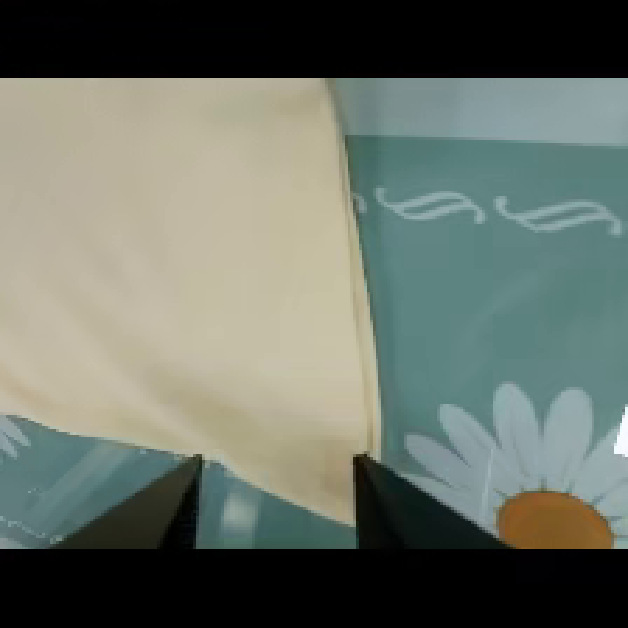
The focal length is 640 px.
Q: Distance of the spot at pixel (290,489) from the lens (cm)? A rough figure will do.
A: 28 cm.
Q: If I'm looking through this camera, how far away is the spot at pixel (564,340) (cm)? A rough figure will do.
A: 19 cm.
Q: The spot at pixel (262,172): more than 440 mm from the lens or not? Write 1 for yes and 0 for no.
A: 0
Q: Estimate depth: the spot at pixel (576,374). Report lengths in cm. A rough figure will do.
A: 19 cm.
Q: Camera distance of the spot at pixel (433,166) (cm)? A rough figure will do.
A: 18 cm.
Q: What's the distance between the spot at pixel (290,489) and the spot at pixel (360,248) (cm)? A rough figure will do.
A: 12 cm.
